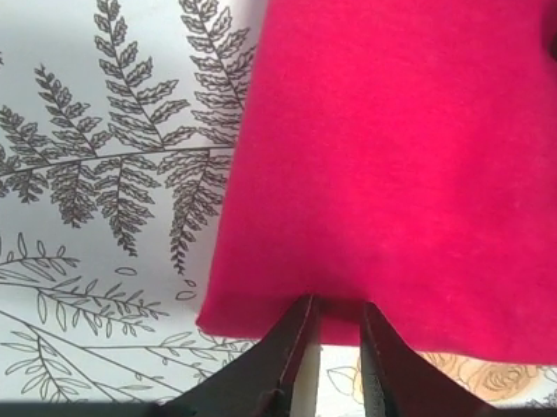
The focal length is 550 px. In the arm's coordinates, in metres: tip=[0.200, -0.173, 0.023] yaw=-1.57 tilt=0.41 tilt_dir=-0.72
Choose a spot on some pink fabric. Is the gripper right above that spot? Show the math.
Pink fabric: at (427, 172)
Spot straight below the gripper: (333, 309)
Error right in the image ~ 0.024 m
Error up in the image ~ 0.038 m
Image right, in the arm's axes = (cos(yaw), sin(yaw)) = (cos(-1.57), sin(-1.57)) = (0.001, -1.000)
Image up, in the arm's axes = (-sin(yaw), cos(yaw)) = (1.000, 0.001)
Move = error right * image right + error up * image up = 0.024 * (0.001, -1.000) + 0.038 * (1.000, 0.001) = (0.038, -0.024) m
Target = tip + move = (0.200, -0.173) + (0.038, -0.024) = (0.238, -0.197) m
Length of the move = sqrt(0.038**2 + (-0.024)**2) = 0.045 m
Lined up (within 0.02 m)? 0.045 >= 0.02, so no
